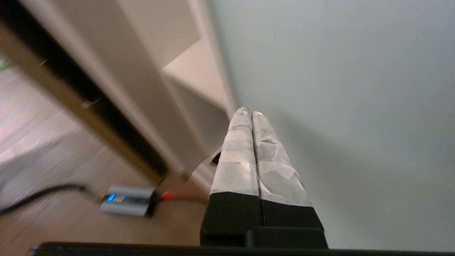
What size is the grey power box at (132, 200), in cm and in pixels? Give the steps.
Actual size ≈ 24.0 cm
Edge pixels: (103, 199), (157, 202)
Apparent size = √((157 - 103)² + (202 - 199)²) = 54 px
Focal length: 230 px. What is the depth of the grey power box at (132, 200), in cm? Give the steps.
Distance = focal length × actual size / apparent size = 230 × 24.0 / 54 = 102.2 cm
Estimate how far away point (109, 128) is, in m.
0.74
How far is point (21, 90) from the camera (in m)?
1.77
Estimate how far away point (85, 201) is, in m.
1.05
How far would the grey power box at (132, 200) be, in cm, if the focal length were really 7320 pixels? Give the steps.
Distance = focal length × actual size / apparent size = 7320 × 24.0 / 54 = 3253.3 cm
